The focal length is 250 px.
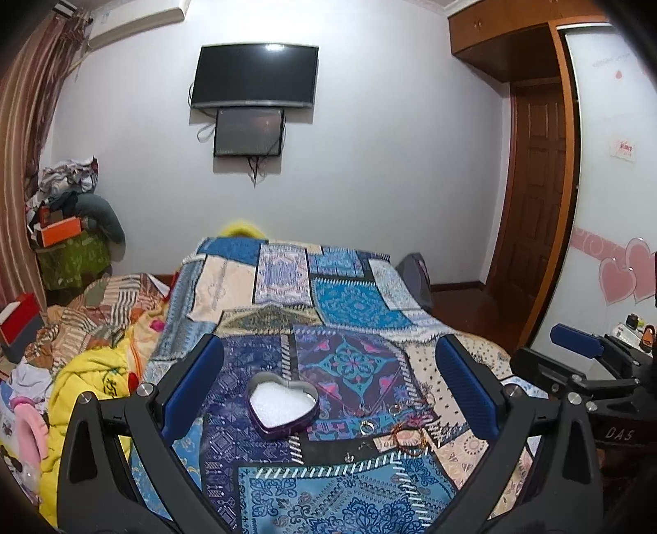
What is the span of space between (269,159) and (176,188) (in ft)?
2.000

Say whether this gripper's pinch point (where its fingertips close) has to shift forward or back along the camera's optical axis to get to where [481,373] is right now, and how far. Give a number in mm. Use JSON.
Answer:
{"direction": "back", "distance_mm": 54}

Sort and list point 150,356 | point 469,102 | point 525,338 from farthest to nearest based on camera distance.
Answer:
point 469,102 → point 525,338 → point 150,356

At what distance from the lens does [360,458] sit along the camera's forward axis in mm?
246

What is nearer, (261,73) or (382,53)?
(261,73)

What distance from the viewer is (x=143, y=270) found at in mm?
1404

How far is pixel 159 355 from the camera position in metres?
0.389

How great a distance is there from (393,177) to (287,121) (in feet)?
2.571

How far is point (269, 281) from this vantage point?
76.2 cm

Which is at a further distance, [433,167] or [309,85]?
[433,167]

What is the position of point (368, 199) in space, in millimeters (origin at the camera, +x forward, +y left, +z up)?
(1612, -251, 428)

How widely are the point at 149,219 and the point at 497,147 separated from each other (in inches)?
108.78

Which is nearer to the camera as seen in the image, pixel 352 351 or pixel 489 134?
pixel 352 351

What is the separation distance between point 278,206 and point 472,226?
1.579m

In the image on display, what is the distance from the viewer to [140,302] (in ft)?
2.574

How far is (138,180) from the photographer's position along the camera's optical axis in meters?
1.201

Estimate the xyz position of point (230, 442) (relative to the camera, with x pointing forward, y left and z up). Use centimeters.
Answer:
(23.8, 12.3, -22.0)

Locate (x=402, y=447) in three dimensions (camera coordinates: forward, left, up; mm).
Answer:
(253, -94, -236)

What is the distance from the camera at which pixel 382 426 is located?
30.3 centimetres

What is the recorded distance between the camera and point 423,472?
22.2 centimetres

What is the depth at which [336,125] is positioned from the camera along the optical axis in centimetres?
139.2

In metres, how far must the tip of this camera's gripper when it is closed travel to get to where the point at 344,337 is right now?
0.361

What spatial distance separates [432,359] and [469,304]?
175.9cm

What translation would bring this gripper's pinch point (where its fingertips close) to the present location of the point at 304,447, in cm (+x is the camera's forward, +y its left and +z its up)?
(12.2, 3.2, -19.2)

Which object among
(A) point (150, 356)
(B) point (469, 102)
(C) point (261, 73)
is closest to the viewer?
(A) point (150, 356)

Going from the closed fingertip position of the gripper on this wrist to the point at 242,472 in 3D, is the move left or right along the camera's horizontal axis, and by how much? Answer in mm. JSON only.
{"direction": "left", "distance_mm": 98}

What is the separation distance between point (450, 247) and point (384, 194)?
75.9 cm
